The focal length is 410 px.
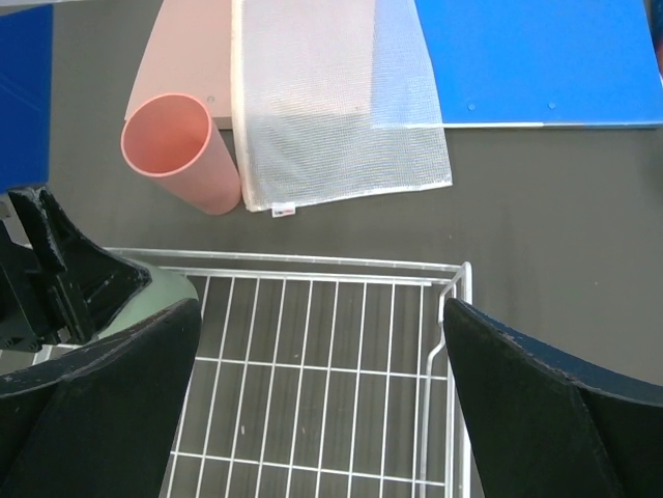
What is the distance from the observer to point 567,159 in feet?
1.450

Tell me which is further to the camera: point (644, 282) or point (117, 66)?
point (117, 66)

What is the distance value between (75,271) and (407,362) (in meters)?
0.297

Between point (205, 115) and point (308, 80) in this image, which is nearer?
point (205, 115)

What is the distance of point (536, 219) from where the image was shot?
16.84 inches

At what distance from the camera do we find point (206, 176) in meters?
0.387

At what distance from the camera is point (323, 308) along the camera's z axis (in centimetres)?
43.0

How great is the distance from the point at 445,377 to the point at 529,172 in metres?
0.239

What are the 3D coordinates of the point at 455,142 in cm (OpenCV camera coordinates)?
(14.2, -12.5, 46.3)

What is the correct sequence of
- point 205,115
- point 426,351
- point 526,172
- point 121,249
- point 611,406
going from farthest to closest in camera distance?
point 121,249 → point 526,172 → point 426,351 → point 205,115 → point 611,406

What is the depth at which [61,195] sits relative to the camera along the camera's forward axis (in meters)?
0.514

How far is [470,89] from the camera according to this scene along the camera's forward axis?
466 mm

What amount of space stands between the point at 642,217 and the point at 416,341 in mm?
267

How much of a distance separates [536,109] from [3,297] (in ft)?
1.652

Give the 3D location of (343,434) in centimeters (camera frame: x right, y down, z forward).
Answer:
(1.2, 17.5, 39.1)

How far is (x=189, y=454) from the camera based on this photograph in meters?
0.399

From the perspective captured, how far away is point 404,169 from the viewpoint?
1.485 feet

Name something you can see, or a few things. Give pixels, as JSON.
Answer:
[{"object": "white mesh bag", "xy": [332, 93]}]
